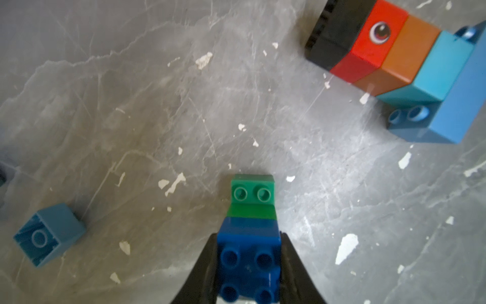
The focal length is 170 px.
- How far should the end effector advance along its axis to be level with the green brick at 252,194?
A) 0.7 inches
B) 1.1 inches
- B
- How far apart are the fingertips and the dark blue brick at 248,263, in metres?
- 0.015 metres
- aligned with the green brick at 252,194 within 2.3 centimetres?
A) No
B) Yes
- B
